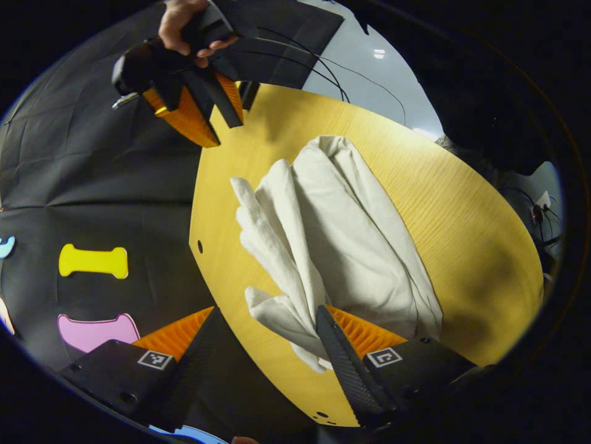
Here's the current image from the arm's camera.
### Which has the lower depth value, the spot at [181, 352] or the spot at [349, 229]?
the spot at [181, 352]

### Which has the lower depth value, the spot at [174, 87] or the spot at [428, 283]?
the spot at [174, 87]

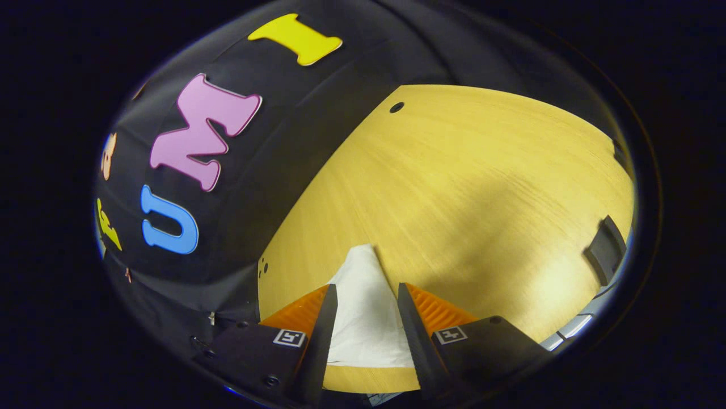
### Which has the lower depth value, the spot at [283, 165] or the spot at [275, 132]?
the spot at [275, 132]

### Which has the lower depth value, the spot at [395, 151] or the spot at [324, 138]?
the spot at [395, 151]

